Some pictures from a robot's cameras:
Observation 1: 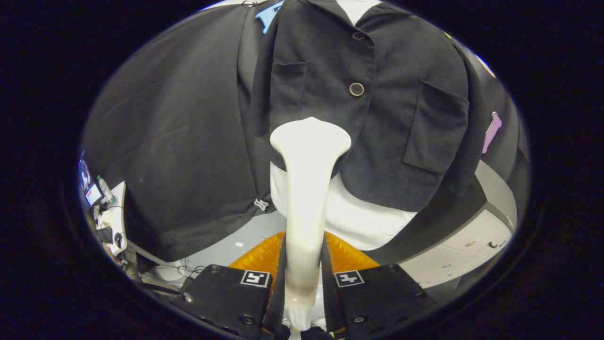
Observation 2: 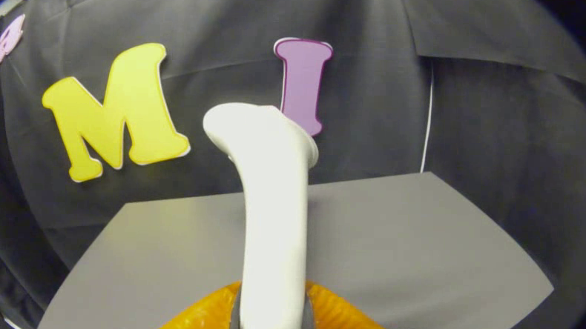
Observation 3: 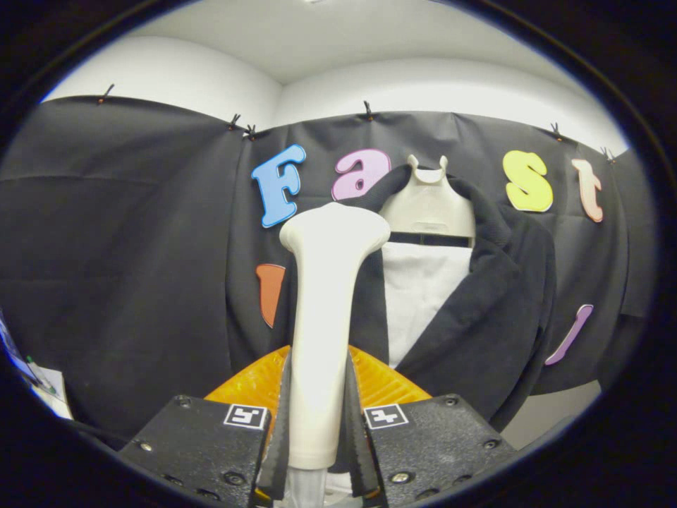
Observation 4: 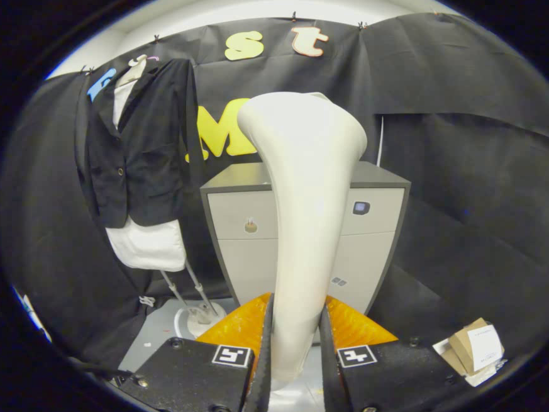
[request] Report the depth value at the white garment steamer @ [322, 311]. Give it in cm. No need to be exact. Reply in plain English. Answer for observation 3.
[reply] The depth is 13 centimetres.
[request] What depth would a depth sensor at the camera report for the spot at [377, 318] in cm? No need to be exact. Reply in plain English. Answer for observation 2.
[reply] 13 centimetres or so.
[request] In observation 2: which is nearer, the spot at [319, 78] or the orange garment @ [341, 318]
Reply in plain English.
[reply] The closer one is the orange garment @ [341, 318].
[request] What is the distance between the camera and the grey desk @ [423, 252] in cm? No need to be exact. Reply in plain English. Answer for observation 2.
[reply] It's roughly 19 centimetres from the lens.
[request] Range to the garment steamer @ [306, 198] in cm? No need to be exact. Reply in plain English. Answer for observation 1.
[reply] Its depth is about 13 centimetres.
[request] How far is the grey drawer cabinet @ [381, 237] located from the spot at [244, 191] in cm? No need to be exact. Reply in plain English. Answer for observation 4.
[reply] The distance is about 19 centimetres.
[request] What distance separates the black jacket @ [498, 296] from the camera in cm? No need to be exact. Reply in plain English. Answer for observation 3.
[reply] Roughly 21 centimetres.
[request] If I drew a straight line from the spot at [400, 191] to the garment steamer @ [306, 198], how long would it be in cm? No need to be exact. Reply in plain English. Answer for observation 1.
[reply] Straight line: 14 centimetres.
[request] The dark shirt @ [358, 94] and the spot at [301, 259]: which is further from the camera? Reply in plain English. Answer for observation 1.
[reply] The dark shirt @ [358, 94] sits farther back.
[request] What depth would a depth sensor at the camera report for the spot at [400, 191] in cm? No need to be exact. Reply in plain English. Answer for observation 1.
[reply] The spot at [400, 191] sits about 18 centimetres away.
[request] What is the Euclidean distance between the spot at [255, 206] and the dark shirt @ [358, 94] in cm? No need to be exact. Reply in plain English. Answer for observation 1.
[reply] I'd say 135 centimetres.
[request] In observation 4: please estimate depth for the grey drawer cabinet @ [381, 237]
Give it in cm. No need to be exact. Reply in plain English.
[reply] Maybe 25 centimetres.
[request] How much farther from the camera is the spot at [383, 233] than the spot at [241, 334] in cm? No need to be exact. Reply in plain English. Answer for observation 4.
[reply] Roughly 16 centimetres.
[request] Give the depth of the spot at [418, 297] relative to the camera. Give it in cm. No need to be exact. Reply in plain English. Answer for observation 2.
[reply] Estimated at 14 centimetres.
